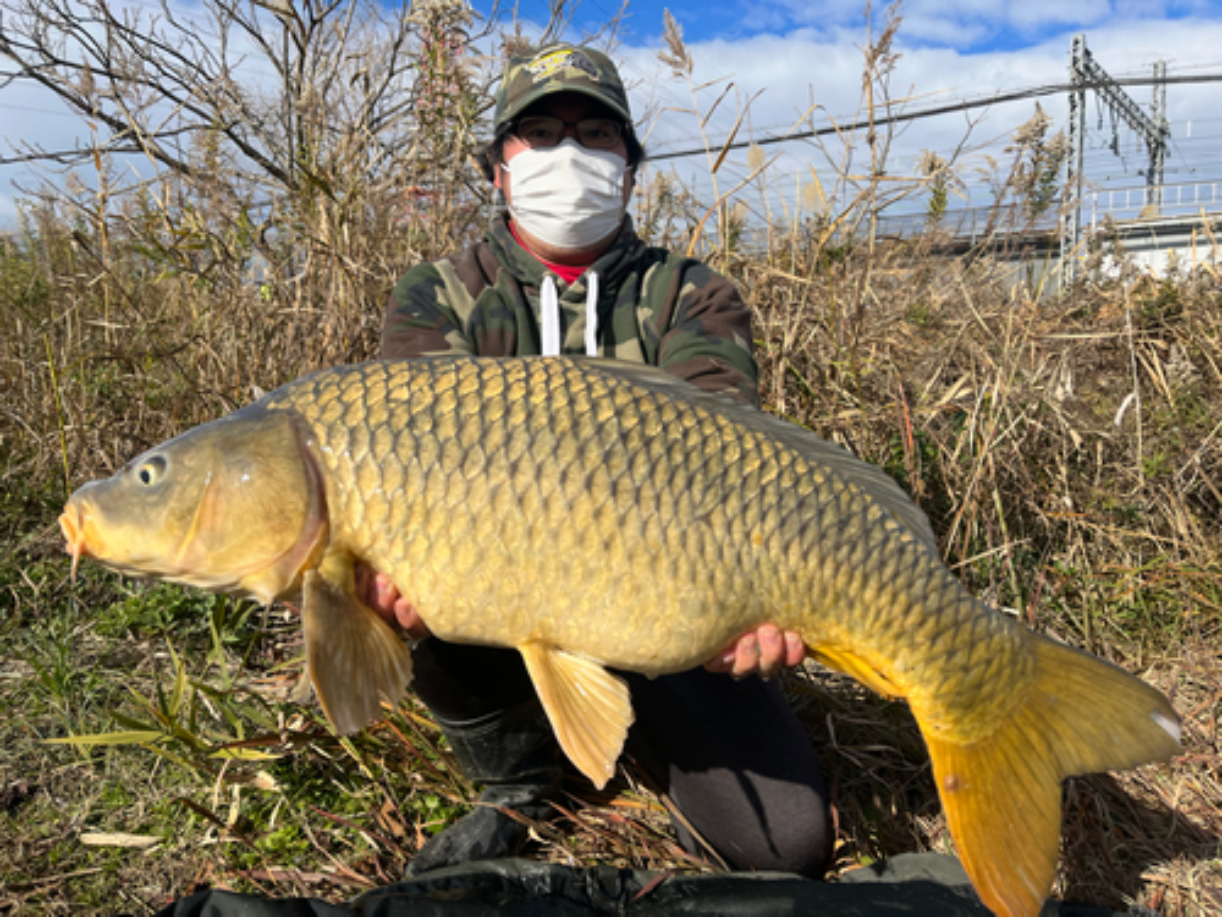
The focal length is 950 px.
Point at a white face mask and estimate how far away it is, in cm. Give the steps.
Pixel: (568, 194)
Opposite edges: (509, 187), (621, 201)
Apparent span = √((621 − 509)² + (201 − 187)²) = 113 px
Real span ≈ 14.7 cm
Depth = focal length × real span / apparent span = 950 × 14.7 / 113 = 123.6 cm
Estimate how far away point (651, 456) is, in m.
0.85
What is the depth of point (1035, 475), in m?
1.47
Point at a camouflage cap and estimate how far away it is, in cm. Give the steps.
Pixel: (558, 79)
Opposite edges: (502, 84), (617, 77)
Apparent span = √((617 − 502)² + (84 − 77)²) = 115 px
Real span ≈ 14.7 cm
Depth = focal length × real span / apparent span = 950 × 14.7 / 115 = 121.4 cm
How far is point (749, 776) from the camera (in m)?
1.07
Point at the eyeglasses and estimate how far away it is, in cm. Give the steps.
Pixel: (556, 130)
Opposite edges: (512, 130), (621, 133)
Apparent span = √((621 − 512)² + (133 − 130)²) = 109 px
Real span ≈ 14.5 cm
Depth = focal length × real span / apparent span = 950 × 14.5 / 109 = 126.4 cm
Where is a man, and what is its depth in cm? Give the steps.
Pixel: (604, 316)
Opposite edges: (531, 52), (692, 852)
Apparent span = √((692 − 531)² + (852 − 52)²) = 816 px
Real span ≈ 102.4 cm
Depth = focal length × real span / apparent span = 950 × 102.4 / 816 = 119.2 cm
